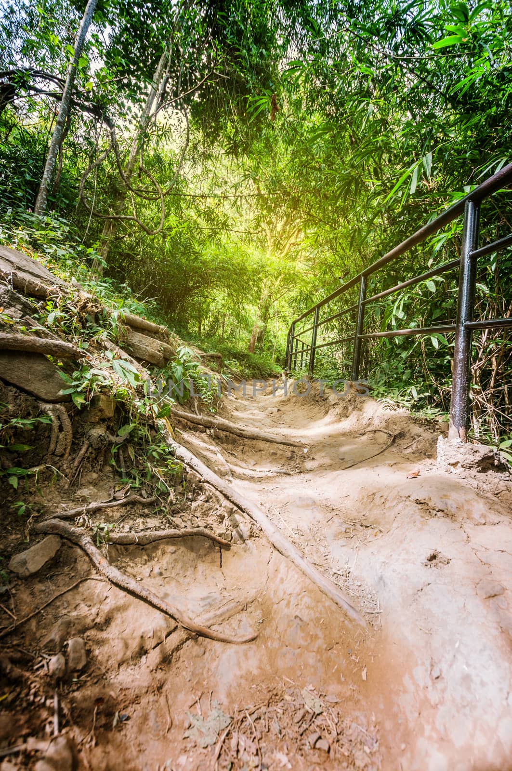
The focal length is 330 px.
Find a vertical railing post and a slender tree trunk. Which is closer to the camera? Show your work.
Vertical railing post: at (462, 330), depth ≈ 138.6 cm
Slender tree trunk: at (133, 154), depth ≈ 402.7 cm
Compare the depths: 138.6 < 402.7
Answer: vertical railing post
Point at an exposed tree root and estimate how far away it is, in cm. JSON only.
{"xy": [129, 581], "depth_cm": 98.4}
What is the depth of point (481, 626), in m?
0.850
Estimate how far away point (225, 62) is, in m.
3.841
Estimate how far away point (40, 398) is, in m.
1.273
